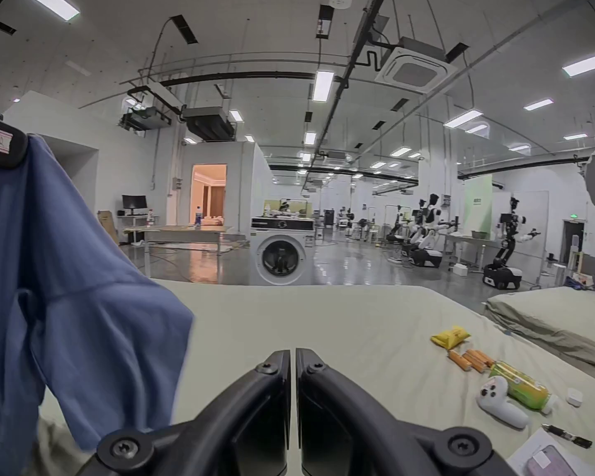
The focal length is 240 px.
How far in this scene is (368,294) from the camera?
3.120ft

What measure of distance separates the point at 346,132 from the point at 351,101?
1597 millimetres

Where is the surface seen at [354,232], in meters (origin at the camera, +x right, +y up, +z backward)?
(1.948, 0.199, -7.875)

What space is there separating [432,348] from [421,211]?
518.0cm

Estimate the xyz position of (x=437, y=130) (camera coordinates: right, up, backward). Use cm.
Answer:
(439.7, 343.3, -612.3)

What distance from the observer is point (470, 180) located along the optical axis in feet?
15.049

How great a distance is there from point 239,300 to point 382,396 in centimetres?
60.1

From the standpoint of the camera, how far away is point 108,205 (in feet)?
15.007

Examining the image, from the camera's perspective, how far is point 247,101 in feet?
26.038

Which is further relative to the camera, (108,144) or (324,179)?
(324,179)

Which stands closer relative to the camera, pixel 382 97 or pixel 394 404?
pixel 394 404

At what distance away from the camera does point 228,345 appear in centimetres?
51.3

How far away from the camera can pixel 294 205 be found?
7689mm

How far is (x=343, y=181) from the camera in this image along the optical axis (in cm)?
818.5

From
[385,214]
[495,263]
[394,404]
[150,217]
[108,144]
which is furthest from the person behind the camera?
[385,214]

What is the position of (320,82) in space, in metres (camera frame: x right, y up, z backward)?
(0.430, 2.919, -3.800)

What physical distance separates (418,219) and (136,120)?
311.89 inches

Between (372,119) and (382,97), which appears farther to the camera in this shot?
(372,119)

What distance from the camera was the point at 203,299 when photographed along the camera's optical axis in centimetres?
80.2

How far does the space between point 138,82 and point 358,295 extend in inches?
287.16

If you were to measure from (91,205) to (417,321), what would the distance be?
627.5 centimetres

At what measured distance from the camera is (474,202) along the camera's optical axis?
14.505ft

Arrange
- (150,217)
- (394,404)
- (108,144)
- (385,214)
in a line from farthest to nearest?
1. (385,214)
2. (108,144)
3. (150,217)
4. (394,404)
